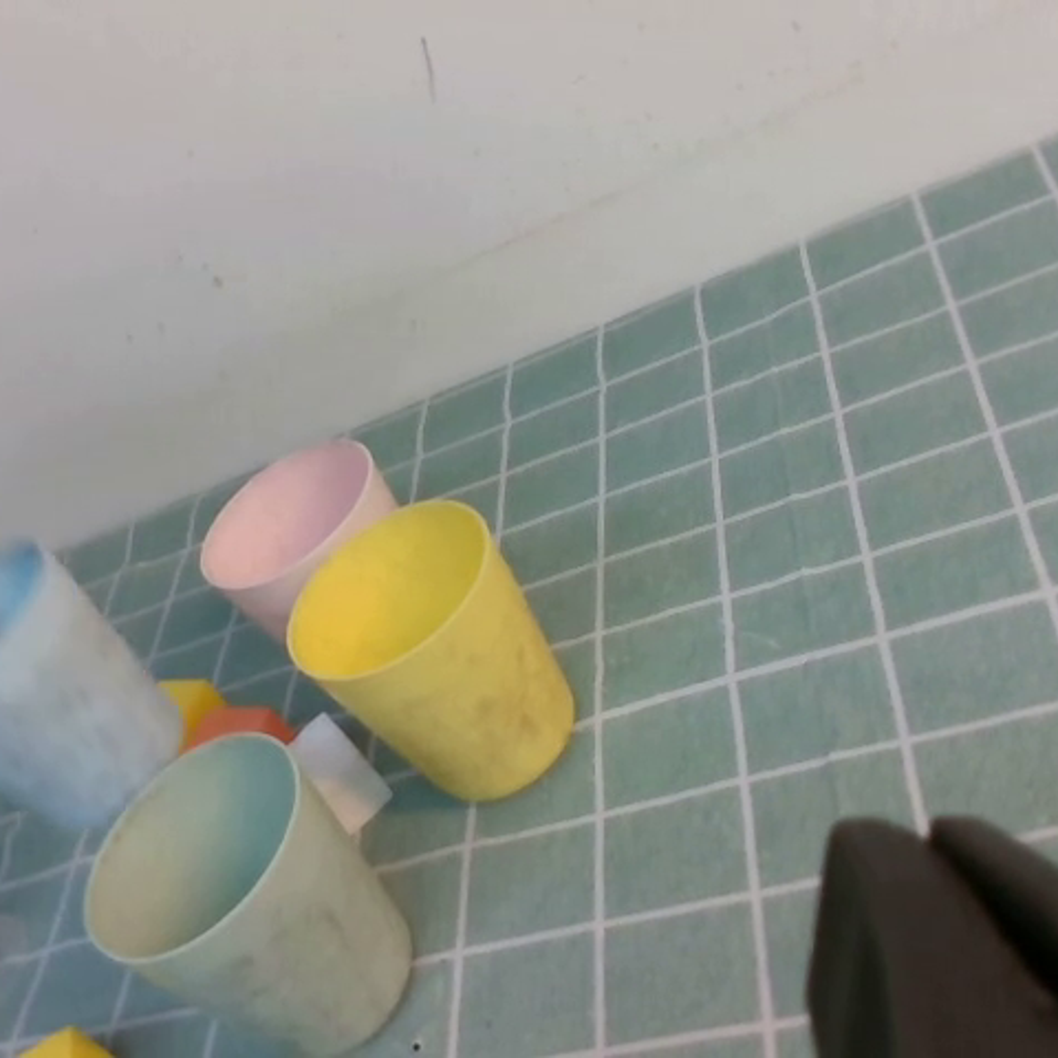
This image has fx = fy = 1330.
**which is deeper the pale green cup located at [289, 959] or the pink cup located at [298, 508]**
the pink cup

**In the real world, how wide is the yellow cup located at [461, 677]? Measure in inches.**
2.8 inches

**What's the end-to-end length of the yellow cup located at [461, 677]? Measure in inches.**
4.2 inches

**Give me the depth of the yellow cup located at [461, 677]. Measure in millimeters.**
432 millimeters

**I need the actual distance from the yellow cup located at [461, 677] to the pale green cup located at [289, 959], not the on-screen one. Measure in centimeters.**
10.3 centimeters

